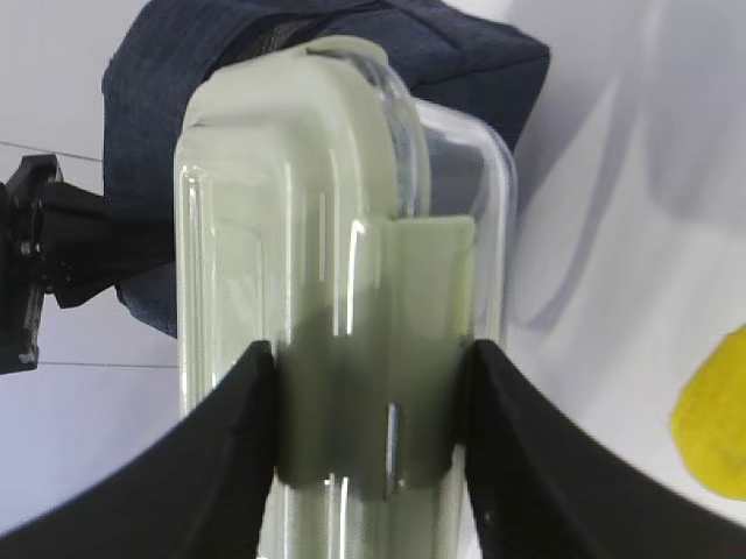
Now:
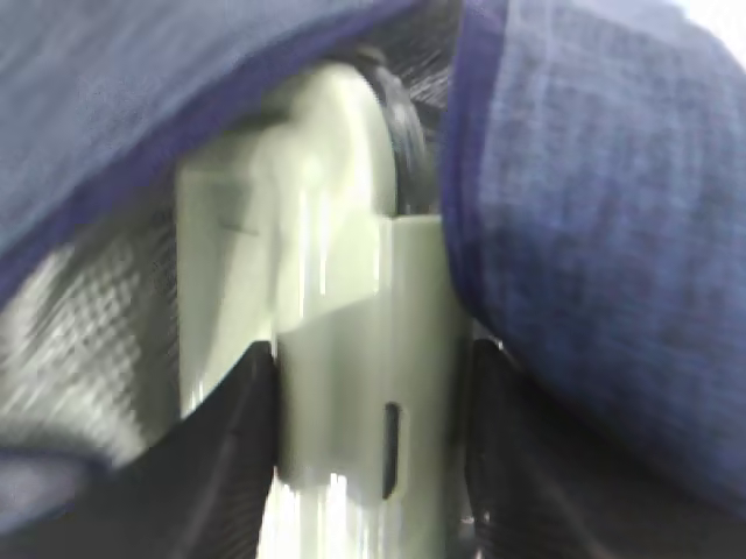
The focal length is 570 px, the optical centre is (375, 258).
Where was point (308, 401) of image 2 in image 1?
moved
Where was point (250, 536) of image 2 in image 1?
on the gripper
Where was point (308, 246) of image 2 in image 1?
moved
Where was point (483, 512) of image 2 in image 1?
on the gripper
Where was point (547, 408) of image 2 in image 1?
on the gripper
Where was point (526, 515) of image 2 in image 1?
on the gripper
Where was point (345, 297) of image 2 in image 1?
moved
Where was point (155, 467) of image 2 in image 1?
on the gripper
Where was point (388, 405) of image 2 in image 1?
moved
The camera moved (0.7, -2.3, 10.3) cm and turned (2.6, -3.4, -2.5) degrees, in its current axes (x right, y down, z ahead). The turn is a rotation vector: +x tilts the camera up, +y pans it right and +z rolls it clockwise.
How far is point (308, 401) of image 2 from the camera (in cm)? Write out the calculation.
Match in image 1: it moved, so can't triangulate
Estimated depth ~ 10.2 cm
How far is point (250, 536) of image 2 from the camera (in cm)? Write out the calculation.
Match in image 1: it moves with the camera, so can't triangulate
Estimated depth ~ 8.9 cm
